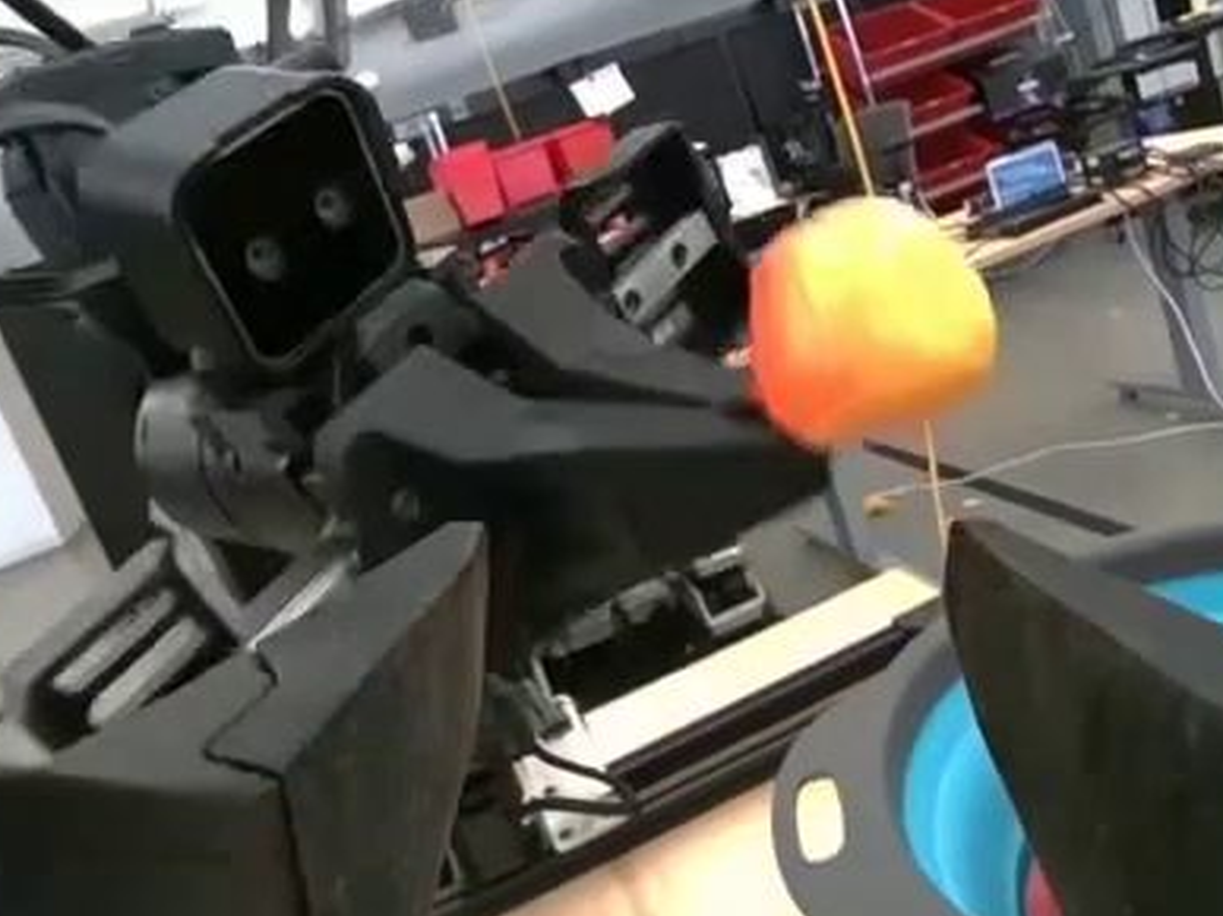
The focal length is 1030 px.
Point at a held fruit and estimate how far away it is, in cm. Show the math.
Pixel: (870, 333)
Edge pixels: (749, 352), (982, 280)
Size in the image = sqrt((982 - 749)^2 + (352 - 280)^2) = 244 px
True size ≈ 3.0 cm
Distance from the camera = focal length * true size / size in the image = 1030 * 3.0 / 244 = 12.7 cm
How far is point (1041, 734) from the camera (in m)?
0.09
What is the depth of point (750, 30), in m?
4.97
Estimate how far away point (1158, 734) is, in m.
0.07
